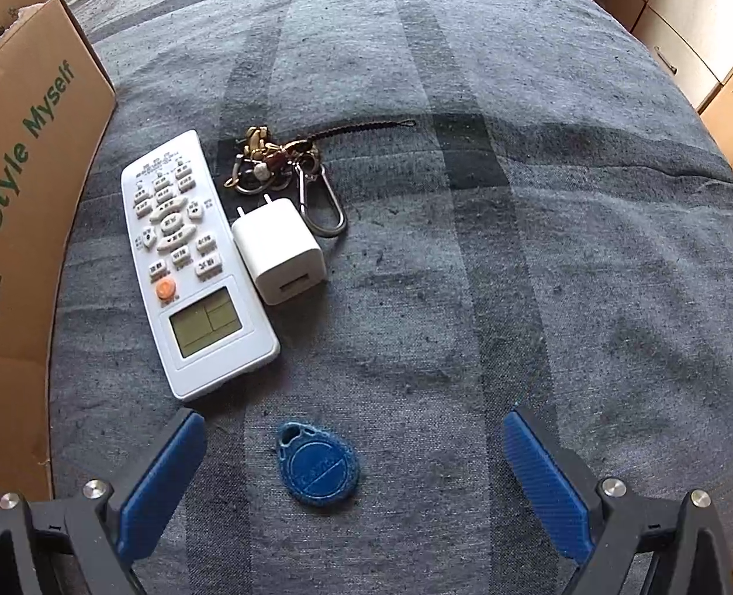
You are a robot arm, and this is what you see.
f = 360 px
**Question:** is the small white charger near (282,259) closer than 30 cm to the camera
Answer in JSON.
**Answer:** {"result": true}

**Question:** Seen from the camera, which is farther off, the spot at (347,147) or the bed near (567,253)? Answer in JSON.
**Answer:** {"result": "spot at (347,147)"}

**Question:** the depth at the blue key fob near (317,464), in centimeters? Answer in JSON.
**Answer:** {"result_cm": 11.4}

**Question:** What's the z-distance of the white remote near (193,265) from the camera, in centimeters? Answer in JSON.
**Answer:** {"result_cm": 13.3}

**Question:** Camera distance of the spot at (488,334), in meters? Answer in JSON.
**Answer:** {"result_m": 0.130}

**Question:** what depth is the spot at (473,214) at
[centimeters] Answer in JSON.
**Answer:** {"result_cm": 14.8}

